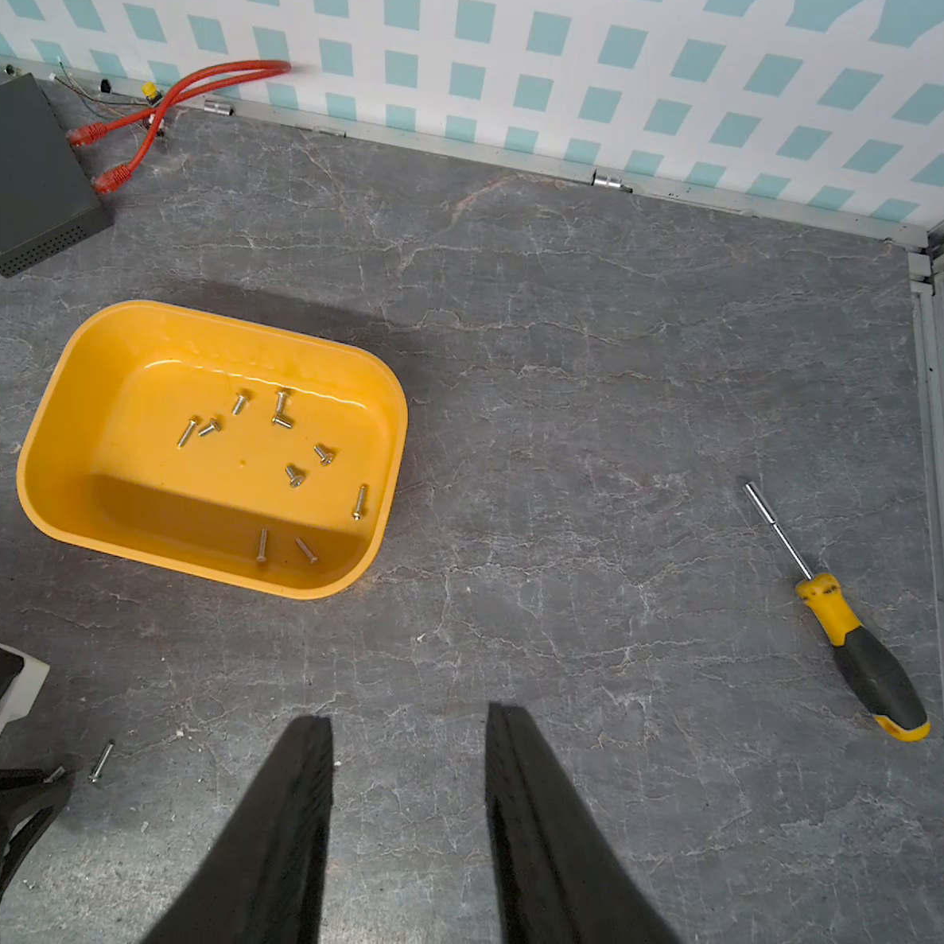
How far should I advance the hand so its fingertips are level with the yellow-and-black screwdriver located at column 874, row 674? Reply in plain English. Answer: Along the gripper's pointing direction, the yellow-and-black screwdriver located at column 874, row 674 lies ahead of the fingertips by 20.2 cm.
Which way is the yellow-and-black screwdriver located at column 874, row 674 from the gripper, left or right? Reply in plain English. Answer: Measured against the claw, the yellow-and-black screwdriver located at column 874, row 674 lies right.
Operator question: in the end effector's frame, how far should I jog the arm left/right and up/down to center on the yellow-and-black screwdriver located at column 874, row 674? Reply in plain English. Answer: Aligning the claw with the yellow-and-black screwdriver located at column 874, row 674 in the gripper's own frame takes 31.4 cm to the right and 20.0 cm down.
